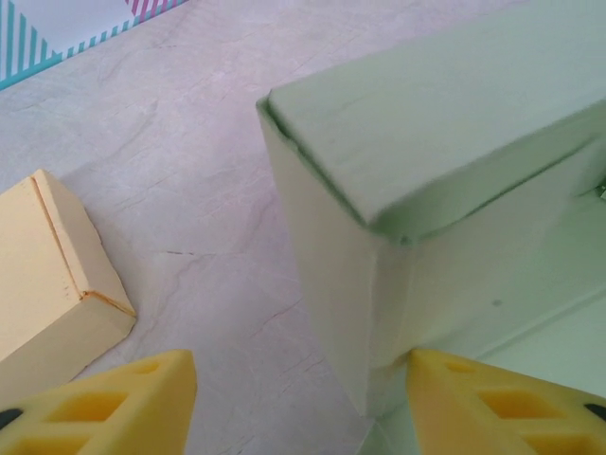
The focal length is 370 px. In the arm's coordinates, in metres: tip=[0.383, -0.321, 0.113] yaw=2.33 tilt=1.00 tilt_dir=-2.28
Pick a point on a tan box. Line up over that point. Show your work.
Tan box: at (66, 310)
Going straight down, the gripper lands at: (332, 405)
Error right in the image ~ -0.118 m
Error up in the image ~ 0.039 m
Image right, in the arm's axes = (cos(yaw), sin(yaw)) = (cos(2.33), sin(2.33)) = (-0.688, 0.725)
Image up, in the arm's axes = (-sin(yaw), cos(yaw)) = (-0.725, -0.688)
Move = error right * image right + error up * image up = -0.118 * (-0.688, 0.725) + 0.039 * (-0.725, -0.688) = (0.053, -0.112) m
New position = tip + move = (0.383, -0.321) + (0.053, -0.112) = (0.436, -0.433) m
Distance to move = sqrt(0.053**2 + (-0.112)**2) = 0.124 m
Lined up before moving (within 0.02 m)? 0.124 >= 0.02, so no
